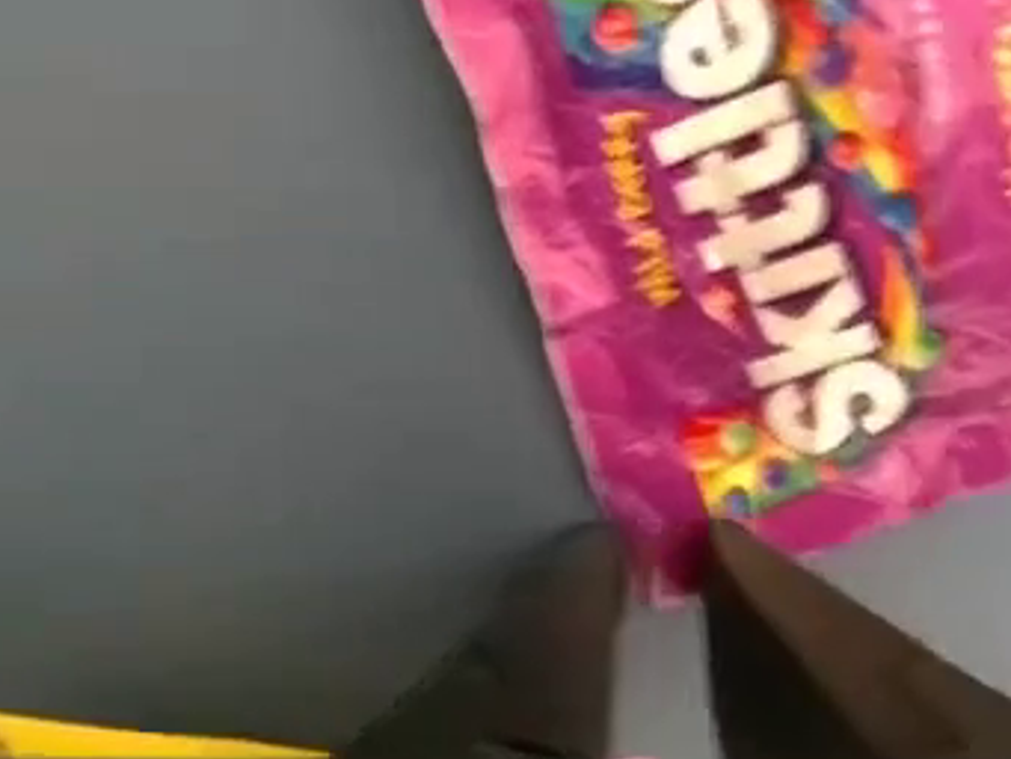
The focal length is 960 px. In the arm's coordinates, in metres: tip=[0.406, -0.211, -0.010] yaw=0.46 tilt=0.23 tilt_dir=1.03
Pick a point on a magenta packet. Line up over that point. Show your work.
Magenta packet: at (662, 544)
Going straight down, the gripper lands at: (667, 554)
Gap right in the picture: about -0.003 m
Gap up in the picture: about 0.005 m
Picture right, in the arm's axes = (cos(yaw), sin(yaw)) = (cos(0.46), sin(0.46)) = (0.896, 0.444)
Picture up, in the arm's axes = (-sin(yaw), cos(yaw)) = (-0.444, 0.896)
Move = gap right * picture right + gap up * picture up = -0.003 * (0.896, 0.444) + 0.005 * (-0.444, 0.896) = (-0.005, 0.003) m
New position = tip + move = (0.406, -0.211) + (-0.005, 0.003) = (0.401, -0.208) m
Length of the move = sqrt((-0.005)^2 + 0.003^2) = 0.006 m
Lined up before the move (within 0.02 m)? 0.006 < 0.02, so yes
